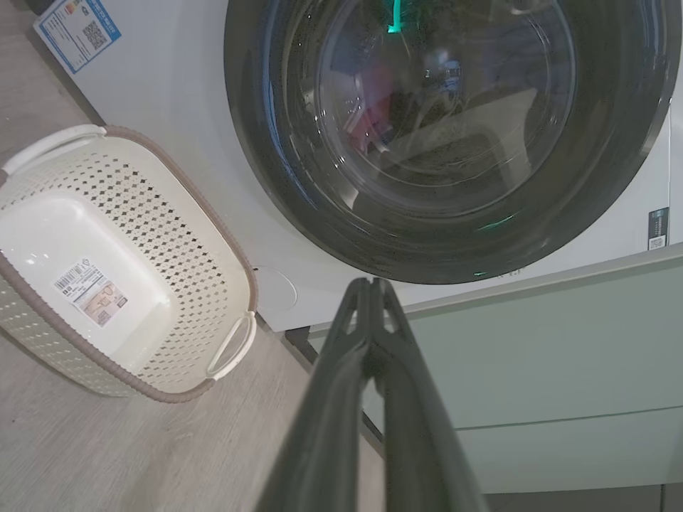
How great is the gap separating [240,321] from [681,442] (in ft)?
3.198

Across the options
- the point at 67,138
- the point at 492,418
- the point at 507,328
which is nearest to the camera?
the point at 67,138

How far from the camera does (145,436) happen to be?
0.506 m

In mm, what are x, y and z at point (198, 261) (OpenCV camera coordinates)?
(-215, 8, 552)

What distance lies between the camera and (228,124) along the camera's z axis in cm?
48.0

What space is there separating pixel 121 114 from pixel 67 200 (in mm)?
141

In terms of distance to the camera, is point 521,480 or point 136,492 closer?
point 136,492

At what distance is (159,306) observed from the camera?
0.567 metres

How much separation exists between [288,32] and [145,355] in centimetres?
46.4

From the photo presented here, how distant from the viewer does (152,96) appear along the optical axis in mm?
486

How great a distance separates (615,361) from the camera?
0.584m

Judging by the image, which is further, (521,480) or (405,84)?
(521,480)

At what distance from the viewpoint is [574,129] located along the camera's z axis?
37.0cm

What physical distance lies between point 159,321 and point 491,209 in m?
0.514

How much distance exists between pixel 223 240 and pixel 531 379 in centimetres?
62.6

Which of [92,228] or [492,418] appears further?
[492,418]

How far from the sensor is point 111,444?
46.8 centimetres

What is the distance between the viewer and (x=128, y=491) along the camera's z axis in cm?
47.0

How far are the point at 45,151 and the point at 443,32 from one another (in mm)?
422

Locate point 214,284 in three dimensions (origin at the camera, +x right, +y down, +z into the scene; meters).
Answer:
(-0.195, 0.044, 0.564)

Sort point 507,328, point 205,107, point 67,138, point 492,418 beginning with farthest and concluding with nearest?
point 492,418, point 507,328, point 205,107, point 67,138

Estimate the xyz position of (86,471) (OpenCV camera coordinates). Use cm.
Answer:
(-30.2, 25.6, 43.6)

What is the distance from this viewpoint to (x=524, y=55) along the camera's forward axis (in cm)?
35.7
